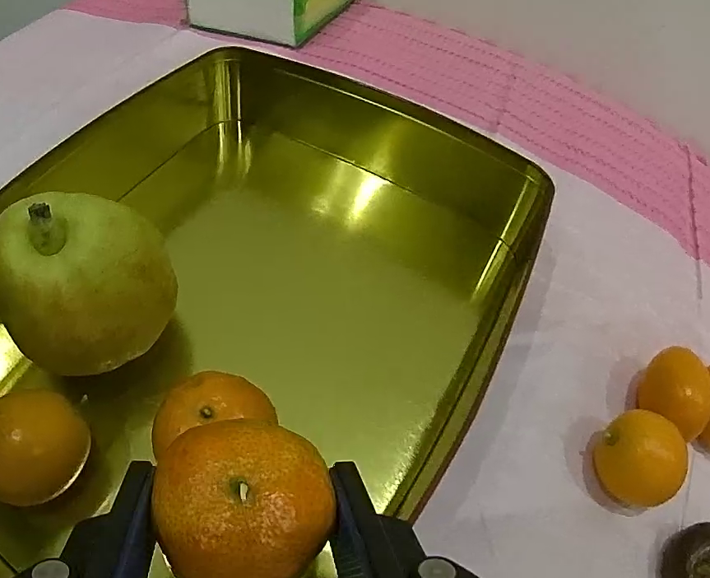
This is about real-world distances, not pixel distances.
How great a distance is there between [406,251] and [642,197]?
0.631 feet

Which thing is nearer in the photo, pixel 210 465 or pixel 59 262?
pixel 210 465

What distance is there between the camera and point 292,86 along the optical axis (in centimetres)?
23.7

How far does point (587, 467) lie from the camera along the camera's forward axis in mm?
179

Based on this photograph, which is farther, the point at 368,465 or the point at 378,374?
the point at 378,374

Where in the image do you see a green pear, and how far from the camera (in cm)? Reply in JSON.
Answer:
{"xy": [78, 290], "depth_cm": 12.8}

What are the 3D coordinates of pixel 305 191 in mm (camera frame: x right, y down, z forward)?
(-23, -47, 240)

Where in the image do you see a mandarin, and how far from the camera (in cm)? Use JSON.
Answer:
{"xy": [243, 504], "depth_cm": 8.8}

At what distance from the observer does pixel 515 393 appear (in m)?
0.193

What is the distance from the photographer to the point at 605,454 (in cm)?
16.7

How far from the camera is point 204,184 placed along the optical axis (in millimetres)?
234

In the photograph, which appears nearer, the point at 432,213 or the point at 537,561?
the point at 537,561

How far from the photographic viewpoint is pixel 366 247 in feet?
0.734

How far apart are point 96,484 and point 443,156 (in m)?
0.196

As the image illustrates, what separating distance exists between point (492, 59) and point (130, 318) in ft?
1.155

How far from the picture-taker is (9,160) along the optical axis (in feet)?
0.762

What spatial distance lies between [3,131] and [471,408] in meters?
0.302

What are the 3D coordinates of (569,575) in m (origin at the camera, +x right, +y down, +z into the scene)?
(0.084, 0.098, 0.151)

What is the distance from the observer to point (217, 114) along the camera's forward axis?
0.256 metres
